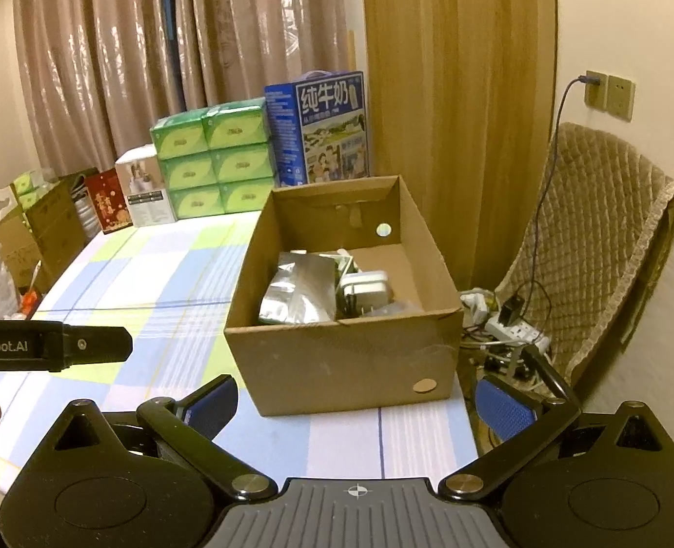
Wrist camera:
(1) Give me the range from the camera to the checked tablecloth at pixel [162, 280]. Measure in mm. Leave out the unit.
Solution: 638
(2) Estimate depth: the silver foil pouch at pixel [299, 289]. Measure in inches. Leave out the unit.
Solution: 16.4
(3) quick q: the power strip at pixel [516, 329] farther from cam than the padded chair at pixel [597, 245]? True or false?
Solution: True.
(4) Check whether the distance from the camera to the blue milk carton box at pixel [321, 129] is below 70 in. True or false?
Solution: True.
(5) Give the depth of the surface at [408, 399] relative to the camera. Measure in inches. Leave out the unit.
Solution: 14.4
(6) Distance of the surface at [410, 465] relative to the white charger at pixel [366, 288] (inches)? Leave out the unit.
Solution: 8.8
